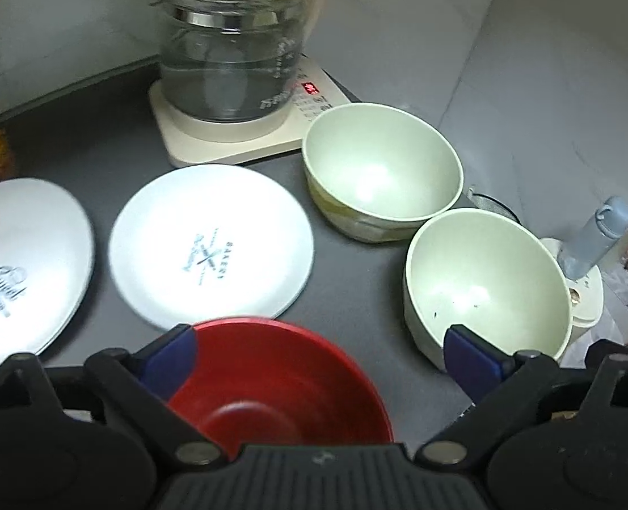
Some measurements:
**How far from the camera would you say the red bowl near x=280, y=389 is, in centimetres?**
27.4 cm.

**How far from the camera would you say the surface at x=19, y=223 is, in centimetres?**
32.8 cm.

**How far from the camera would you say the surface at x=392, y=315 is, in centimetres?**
35.8 cm.

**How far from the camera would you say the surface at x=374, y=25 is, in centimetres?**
64.8 cm.

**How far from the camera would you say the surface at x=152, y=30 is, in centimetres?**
42.1 cm.

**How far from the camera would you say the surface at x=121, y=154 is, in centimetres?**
41.4 cm.

